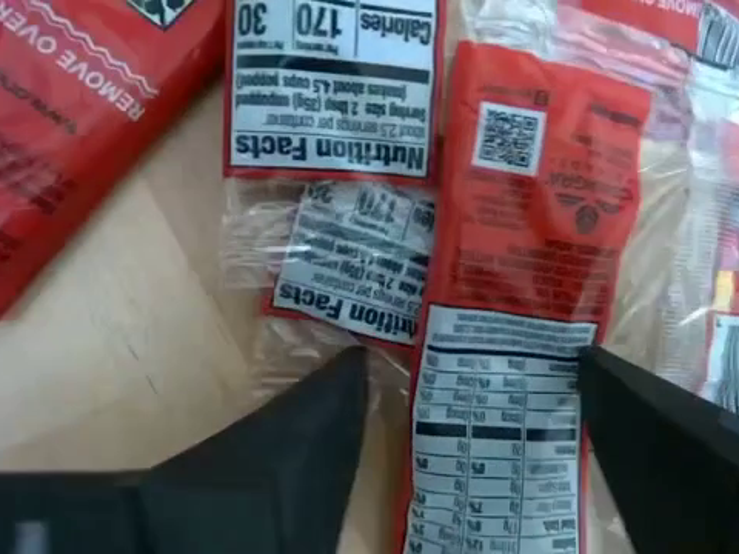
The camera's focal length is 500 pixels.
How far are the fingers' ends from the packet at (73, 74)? 9.3 cm
